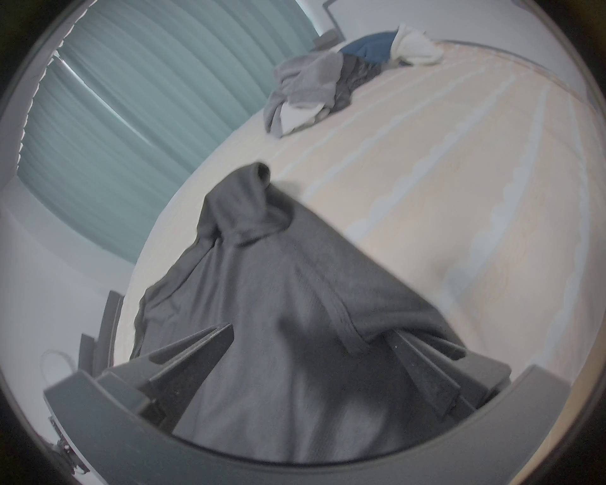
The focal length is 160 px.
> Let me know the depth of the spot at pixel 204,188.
Along the camera's viewing axis, the spot at pixel 204,188 is 47.3 centimeters out.
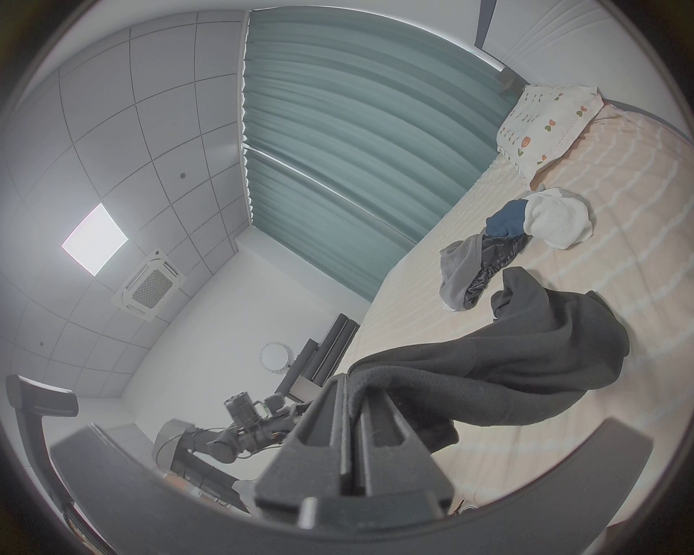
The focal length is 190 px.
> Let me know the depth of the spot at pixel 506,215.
Along the camera's viewing axis, the spot at pixel 506,215 is 38.3 centimeters out.
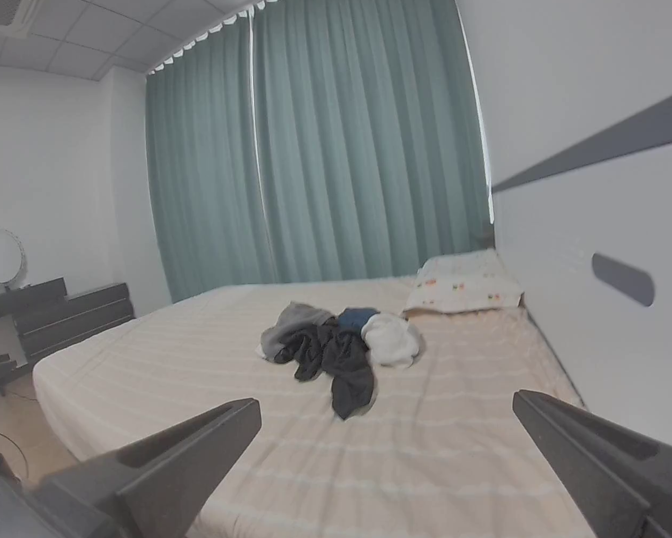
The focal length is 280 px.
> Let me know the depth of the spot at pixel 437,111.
Along the camera's viewing axis, the spot at pixel 437,111 is 161.1 centimeters out.
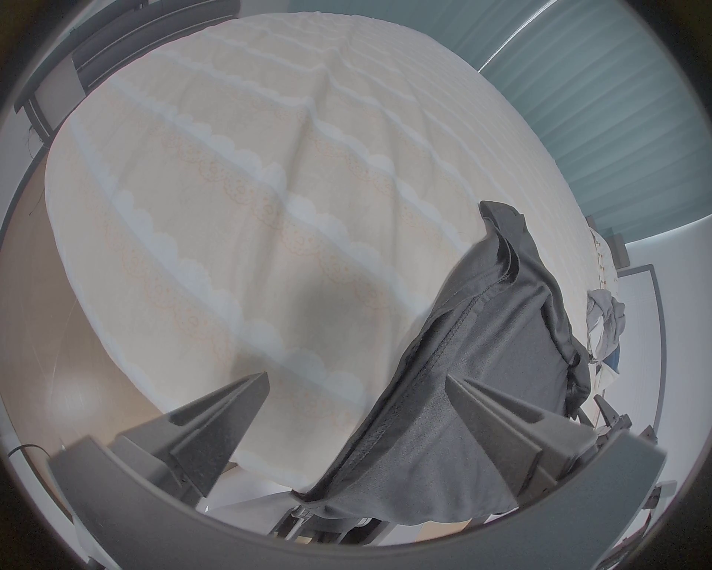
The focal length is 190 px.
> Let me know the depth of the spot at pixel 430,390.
Along the camera's viewing axis, the spot at pixel 430,390 is 11.7 centimeters out.
